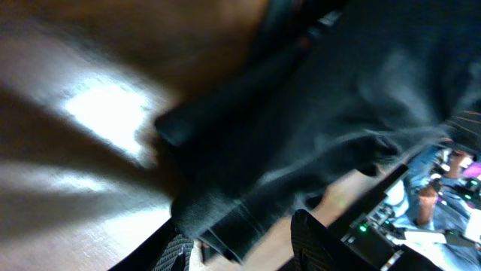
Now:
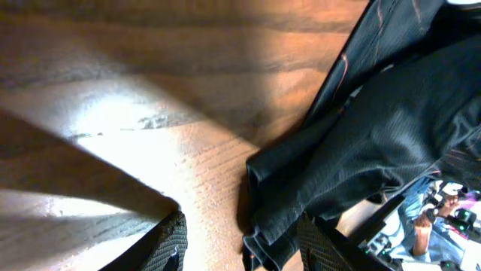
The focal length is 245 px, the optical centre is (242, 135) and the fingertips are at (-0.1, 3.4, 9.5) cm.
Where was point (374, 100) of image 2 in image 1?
[360, 32]
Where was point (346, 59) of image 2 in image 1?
out of view
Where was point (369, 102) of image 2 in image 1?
[352, 35]
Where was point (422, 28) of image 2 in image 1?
out of view
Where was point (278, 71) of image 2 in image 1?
out of view
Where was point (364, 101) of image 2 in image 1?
[346, 32]
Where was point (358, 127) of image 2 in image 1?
[337, 72]
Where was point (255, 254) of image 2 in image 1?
[210, 243]
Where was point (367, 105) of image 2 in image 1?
[349, 38]
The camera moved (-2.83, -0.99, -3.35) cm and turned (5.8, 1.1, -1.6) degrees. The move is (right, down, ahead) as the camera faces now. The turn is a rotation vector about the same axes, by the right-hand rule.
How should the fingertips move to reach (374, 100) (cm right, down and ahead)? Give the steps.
In image 1: (360, 32)
Lens distortion: small
With the camera's turn undone = (360, 32) rotated by (-5.8, -1.1, 1.6) degrees = (353, 64)
Parallax in y = 64 - 100 = -36 px
Pixels from centre = 64 - 135 = -71 px
Depth = (focal length * move down - pixels from centre * move ahead) / parallax = (245 * (-0.99) - (-71) * (-3.35)) / (-36) = (-242.55 - 237.85) / (-36) = -480.4 / (-36) = 13.3 cm
Right of the camera = (x - centre x) * depth / focal length = (374 - 242) * 13.3 / 245 = 7.2 cm
Down from the camera = (y - centre y) * depth / focal length = (100 - 135) * 13.3 / 245 = -1.9 cm
From the fingertips = (right, down, depth) - fingertips = (7.2, -1.9, 13.3) - (-0.1, 3.4, 9.5) = (7.3, -5.3, 3.8) cm
If I closed now, would that point be between the fingertips? no
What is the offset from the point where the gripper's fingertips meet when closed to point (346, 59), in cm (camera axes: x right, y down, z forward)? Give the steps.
In image 1: out of view, so can't triangulate
Estimated depth: about 10.4 cm
Right of the camera = (x - centre x) * depth / focal length = (346 - 242) * 10.4 / 245 = 4.4 cm
Down from the camera = (y - centre y) * depth / focal length = (59 - 135) * 10.4 / 245 = -3.2 cm
From the fingertips = (right, down, depth) - fingertips = (4.4, -3.2, 10.4) - (-0.1, 3.4, 9.5) = (4.5, -6.6, 0.9) cm
If I closed now, would that point be between the fingertips? no
